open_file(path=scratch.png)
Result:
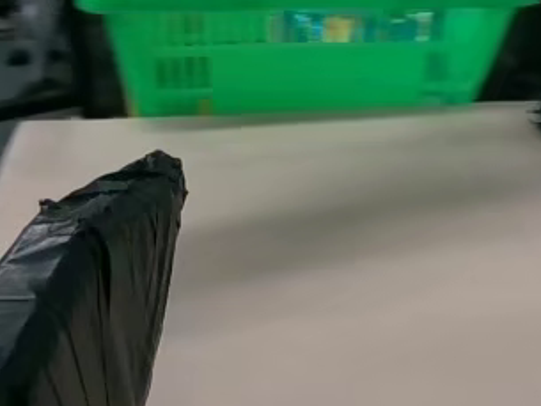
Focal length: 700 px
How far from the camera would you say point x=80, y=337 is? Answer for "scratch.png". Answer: 7.0 cm
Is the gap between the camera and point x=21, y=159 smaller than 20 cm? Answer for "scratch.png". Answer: no
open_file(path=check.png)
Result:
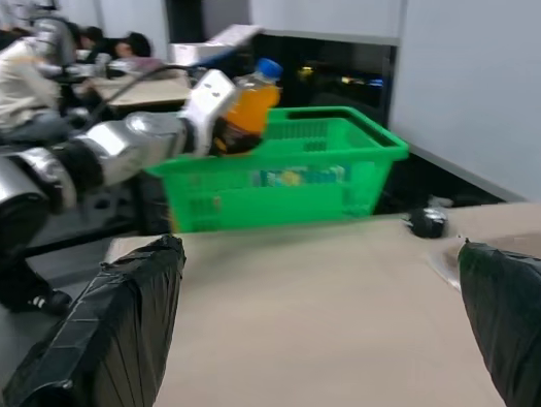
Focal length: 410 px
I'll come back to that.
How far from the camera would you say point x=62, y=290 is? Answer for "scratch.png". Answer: 6.9 cm
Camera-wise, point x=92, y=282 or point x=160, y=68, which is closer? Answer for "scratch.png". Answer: point x=92, y=282
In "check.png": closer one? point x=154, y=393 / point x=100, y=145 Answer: point x=154, y=393
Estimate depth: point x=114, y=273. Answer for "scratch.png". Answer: 7.8 cm
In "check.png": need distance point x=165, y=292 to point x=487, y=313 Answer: 6.9 cm
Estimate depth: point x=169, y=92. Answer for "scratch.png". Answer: 62.8 cm
